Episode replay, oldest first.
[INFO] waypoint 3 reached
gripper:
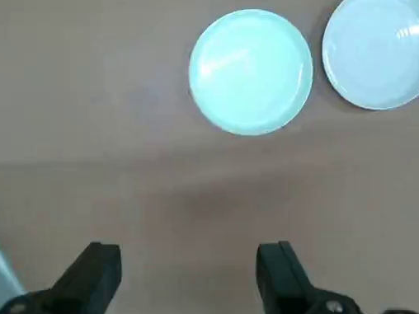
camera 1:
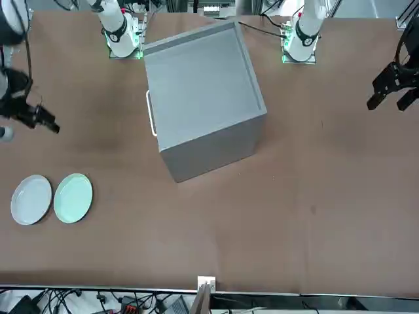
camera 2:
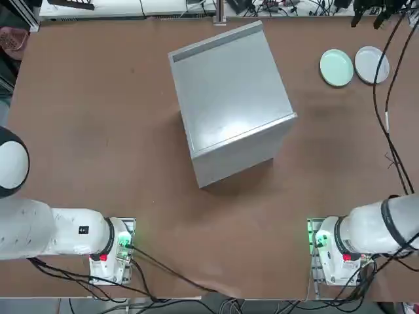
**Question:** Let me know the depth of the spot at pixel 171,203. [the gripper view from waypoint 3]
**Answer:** 521 mm.

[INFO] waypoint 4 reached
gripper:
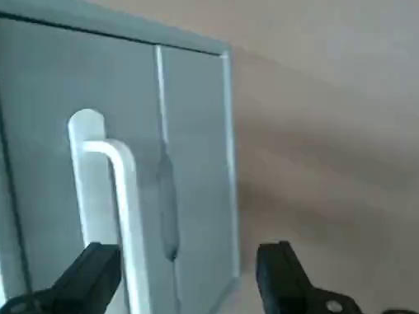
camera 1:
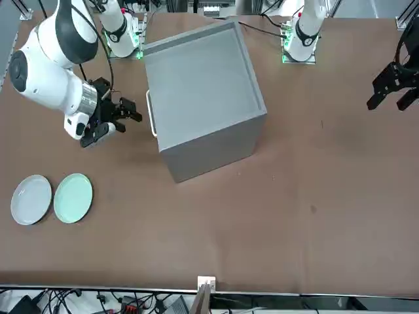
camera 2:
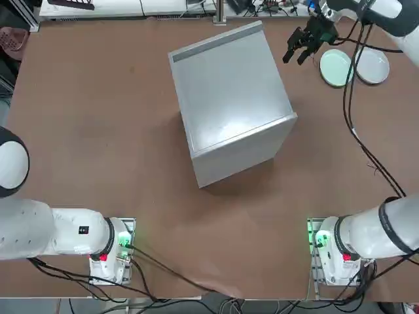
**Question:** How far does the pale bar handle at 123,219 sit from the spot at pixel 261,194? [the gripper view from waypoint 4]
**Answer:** 263 mm.

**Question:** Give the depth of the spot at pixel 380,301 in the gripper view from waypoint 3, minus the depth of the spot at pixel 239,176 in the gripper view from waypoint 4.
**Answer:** 109 mm.

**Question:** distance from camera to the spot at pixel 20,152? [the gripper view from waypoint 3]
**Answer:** 502 mm.

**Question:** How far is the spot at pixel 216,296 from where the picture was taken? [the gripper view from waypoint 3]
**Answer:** 551 mm.

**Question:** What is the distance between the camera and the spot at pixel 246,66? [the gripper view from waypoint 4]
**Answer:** 416 mm.

